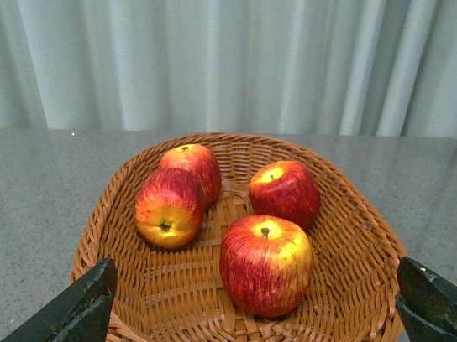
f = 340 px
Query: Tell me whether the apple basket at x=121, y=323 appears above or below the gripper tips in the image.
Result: below
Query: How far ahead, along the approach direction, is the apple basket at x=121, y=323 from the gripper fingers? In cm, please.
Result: 4.4
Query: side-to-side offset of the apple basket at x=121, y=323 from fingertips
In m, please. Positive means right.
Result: -0.063
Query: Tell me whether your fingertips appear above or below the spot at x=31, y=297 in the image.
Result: above
